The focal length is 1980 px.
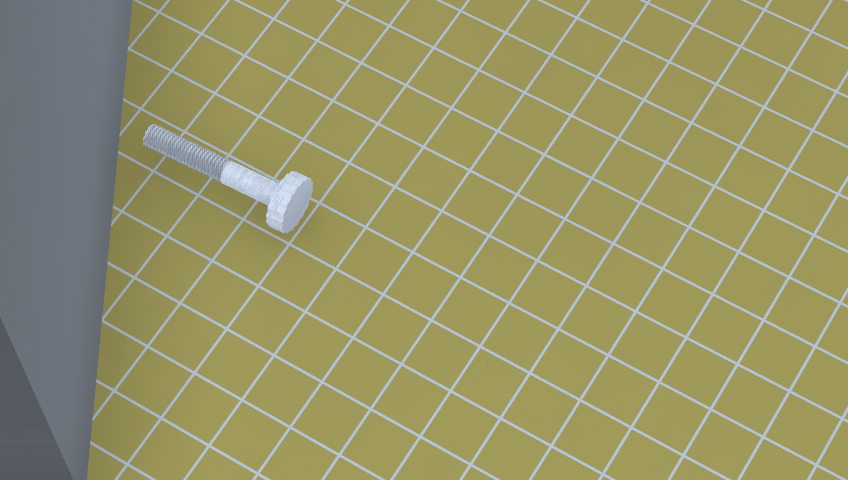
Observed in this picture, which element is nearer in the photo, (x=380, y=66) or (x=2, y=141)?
(x=2, y=141)

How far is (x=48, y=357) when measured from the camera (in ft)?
1.760

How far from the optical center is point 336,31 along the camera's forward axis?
0.668 meters

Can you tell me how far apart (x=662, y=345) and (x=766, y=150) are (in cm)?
7.9

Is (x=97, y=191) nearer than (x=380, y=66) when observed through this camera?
Yes

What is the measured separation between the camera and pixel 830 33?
66.4 centimetres

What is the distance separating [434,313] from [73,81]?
0.132 m

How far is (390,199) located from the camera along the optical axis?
2.085 ft

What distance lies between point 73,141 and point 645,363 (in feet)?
0.604

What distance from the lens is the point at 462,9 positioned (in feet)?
2.204

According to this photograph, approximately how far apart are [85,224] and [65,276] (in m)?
0.034

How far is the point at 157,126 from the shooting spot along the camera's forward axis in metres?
0.637

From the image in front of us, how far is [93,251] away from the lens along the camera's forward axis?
0.603 m

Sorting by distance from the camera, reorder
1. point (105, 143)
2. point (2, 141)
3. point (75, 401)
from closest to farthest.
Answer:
point (2, 141) → point (75, 401) → point (105, 143)

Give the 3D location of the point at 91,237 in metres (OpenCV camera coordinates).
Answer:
(-0.100, -0.001, 0.600)

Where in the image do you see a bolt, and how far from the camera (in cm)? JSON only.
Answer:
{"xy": [238, 177], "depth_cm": 62.5}

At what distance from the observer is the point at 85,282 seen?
0.590 m

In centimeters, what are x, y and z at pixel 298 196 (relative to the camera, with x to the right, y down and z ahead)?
(-3.9, -1.4, 62.1)
